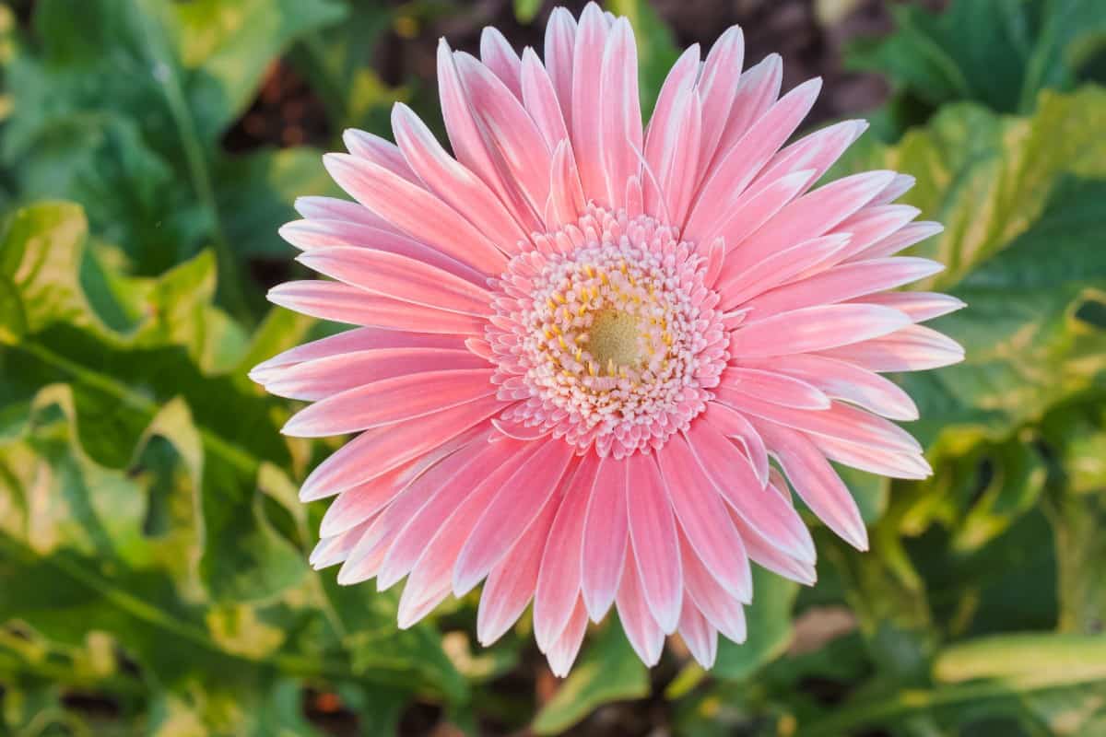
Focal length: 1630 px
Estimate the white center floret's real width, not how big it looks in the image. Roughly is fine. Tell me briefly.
Maybe 0.04 metres.

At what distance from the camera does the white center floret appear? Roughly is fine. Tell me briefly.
Approximately 0.26 metres.

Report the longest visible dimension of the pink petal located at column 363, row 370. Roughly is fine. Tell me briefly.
0.03 metres.

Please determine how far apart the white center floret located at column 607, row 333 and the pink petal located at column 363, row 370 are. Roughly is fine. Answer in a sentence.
It comes to 0.05 metres.

